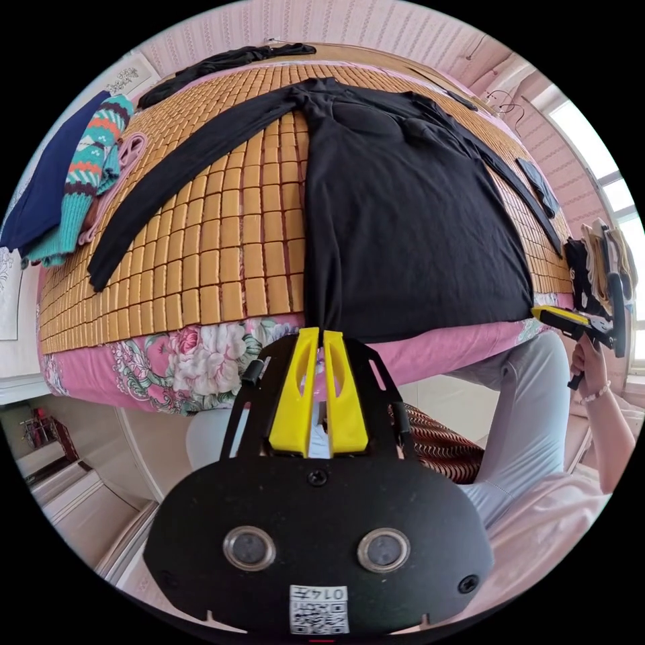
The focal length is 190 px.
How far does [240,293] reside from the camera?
190 millimetres

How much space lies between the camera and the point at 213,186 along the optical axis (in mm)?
183

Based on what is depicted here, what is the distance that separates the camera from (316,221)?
193 millimetres

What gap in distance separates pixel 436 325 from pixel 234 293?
0.784 ft

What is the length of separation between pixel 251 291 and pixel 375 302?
0.443ft

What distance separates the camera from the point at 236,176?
18.8cm

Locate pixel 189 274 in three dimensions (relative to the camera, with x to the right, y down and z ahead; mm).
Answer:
(-157, -63, 181)

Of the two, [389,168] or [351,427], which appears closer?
[351,427]

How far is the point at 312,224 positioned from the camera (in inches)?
7.57

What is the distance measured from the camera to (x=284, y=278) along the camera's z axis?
0.651 ft

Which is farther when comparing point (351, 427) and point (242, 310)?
point (242, 310)

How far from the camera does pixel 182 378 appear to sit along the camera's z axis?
186mm

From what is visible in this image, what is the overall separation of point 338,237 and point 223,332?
0.17 m

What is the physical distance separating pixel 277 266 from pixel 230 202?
0.11 metres

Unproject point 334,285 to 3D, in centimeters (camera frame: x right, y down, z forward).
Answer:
(1.0, -4.5, 19.4)

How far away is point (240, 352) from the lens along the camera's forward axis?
19.1 centimetres

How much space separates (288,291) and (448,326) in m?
0.20

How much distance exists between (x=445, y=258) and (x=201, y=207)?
1.075 ft

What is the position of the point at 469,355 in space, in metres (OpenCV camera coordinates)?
(0.228, 0.042, 0.244)

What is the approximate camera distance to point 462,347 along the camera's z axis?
22.9 cm
